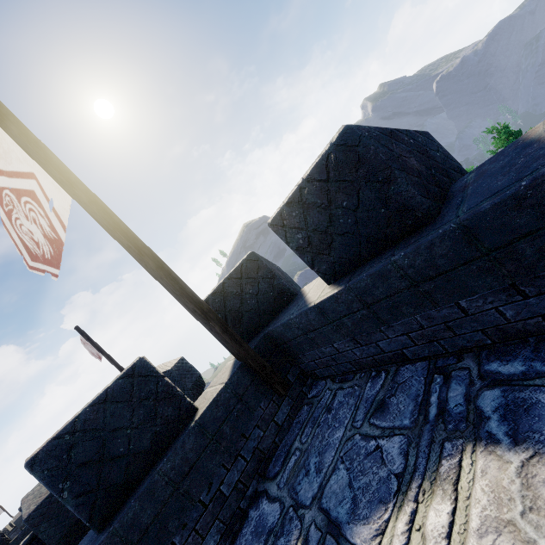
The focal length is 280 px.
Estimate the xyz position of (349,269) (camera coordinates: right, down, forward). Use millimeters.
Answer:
(781, -35, 2770)

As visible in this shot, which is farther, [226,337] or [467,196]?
[226,337]

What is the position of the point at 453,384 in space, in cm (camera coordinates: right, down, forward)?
(141, 87, 214)

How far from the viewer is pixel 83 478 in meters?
2.71

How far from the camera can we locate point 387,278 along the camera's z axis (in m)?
2.25

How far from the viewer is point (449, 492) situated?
5.27 ft

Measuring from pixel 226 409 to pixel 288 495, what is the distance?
3.60 feet

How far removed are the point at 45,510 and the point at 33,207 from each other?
9.99 metres

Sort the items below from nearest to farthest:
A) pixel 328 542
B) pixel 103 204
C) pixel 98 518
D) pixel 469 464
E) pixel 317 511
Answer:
pixel 469 464 < pixel 328 542 < pixel 317 511 < pixel 98 518 < pixel 103 204

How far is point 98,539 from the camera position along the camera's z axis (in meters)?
2.51

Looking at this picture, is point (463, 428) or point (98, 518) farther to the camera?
point (98, 518)

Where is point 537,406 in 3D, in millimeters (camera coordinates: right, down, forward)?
(1531, 775, 1588)

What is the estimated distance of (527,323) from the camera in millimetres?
1856

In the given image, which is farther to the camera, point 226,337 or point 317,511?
point 226,337

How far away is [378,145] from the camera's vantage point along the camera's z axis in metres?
2.09

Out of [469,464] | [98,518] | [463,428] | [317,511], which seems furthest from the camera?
[98,518]

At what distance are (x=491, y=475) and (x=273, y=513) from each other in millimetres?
1983

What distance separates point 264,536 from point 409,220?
3.00 m

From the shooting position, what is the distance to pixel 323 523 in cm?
210

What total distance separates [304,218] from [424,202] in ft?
3.46

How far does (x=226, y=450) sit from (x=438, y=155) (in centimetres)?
379

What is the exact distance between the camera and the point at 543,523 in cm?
123

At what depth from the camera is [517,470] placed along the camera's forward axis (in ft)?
4.72
